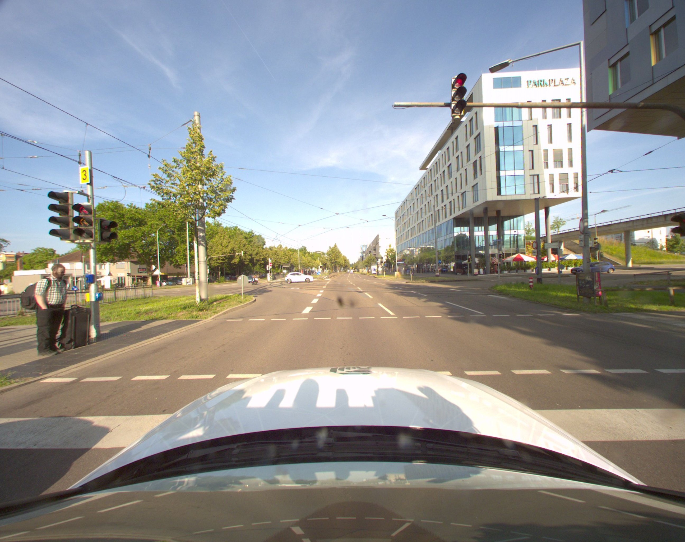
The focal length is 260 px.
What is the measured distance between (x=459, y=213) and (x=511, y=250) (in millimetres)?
12937

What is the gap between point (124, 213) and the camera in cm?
4057

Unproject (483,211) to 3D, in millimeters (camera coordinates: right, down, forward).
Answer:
(23353, -9784, 43835)

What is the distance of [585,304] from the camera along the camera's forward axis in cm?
909

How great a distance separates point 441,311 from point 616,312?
5.21 metres

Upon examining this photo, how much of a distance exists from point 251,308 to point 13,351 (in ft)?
20.5

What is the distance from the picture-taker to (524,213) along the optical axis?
155 ft

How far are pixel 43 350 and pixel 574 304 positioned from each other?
47.4 feet

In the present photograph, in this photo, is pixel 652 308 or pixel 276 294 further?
pixel 276 294

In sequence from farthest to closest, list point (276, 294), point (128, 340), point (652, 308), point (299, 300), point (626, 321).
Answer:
point (276, 294)
point (299, 300)
point (652, 308)
point (626, 321)
point (128, 340)

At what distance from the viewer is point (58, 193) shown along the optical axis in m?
5.63

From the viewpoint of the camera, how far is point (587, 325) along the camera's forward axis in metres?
6.51

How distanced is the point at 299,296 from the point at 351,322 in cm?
896

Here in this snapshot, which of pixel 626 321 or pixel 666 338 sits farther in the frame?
pixel 626 321

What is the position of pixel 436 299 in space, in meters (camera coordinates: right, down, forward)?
(4.18, 1.40, 12.02)

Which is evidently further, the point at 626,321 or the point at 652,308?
the point at 652,308

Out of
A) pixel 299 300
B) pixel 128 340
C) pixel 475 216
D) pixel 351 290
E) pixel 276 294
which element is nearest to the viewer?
pixel 128 340

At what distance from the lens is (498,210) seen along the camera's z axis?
43.1 m

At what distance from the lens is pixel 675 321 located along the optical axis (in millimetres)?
6549

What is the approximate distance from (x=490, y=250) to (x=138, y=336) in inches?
2094

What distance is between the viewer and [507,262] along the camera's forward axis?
154 ft

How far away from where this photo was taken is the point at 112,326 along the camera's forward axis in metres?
7.65

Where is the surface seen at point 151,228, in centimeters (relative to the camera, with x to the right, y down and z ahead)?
(-3377, -692, 4411)
